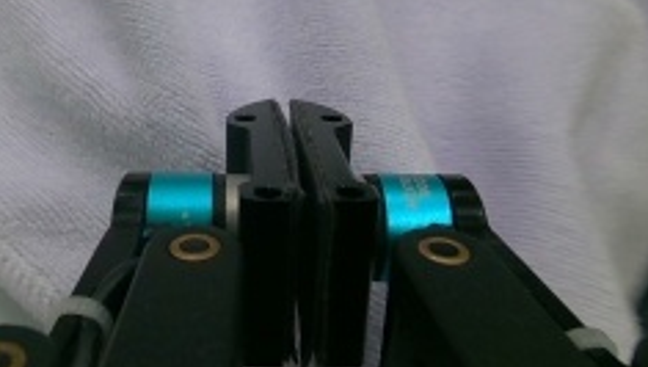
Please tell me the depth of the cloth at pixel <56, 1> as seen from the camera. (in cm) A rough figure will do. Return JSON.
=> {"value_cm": 12}
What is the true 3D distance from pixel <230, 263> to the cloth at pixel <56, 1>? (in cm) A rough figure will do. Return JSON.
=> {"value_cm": 8}
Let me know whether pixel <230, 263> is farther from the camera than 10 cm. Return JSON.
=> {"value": false}
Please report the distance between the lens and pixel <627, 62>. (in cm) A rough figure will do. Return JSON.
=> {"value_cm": 17}
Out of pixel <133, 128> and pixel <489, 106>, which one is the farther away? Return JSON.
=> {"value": "pixel <489, 106>"}
